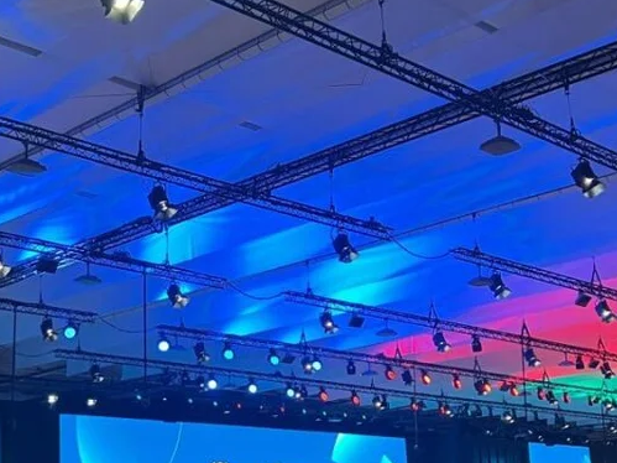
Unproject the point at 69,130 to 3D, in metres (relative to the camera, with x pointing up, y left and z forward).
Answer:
(1.00, 2.37, 9.95)

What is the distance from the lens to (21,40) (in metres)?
8.18

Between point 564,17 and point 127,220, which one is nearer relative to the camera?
point 564,17

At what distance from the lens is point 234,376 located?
2099 centimetres

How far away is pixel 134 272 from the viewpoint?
1409 cm

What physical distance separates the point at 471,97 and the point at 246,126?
2.36 metres

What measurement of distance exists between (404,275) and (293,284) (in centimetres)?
161

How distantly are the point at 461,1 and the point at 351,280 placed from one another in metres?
7.53

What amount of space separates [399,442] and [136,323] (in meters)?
11.3

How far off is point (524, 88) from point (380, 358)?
11171 millimetres

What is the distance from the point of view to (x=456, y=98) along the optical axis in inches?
346

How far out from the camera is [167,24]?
25.4ft

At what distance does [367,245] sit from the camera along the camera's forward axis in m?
13.3

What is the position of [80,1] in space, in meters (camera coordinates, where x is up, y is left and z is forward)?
(1.74, 1.74, 7.76)

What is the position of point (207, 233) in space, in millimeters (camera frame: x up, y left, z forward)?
(-28, 1280, 12647)

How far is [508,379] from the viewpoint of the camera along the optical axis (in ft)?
75.7

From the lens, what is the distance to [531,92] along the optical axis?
347 inches

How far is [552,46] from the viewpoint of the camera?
871cm

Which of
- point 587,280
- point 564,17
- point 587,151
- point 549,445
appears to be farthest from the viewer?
point 549,445

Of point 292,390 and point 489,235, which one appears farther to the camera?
point 292,390

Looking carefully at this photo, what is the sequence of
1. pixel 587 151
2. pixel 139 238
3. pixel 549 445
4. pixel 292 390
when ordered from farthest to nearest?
pixel 549 445 > pixel 292 390 > pixel 139 238 > pixel 587 151

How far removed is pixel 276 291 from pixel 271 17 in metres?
8.23

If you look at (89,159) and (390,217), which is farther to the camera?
(390,217)
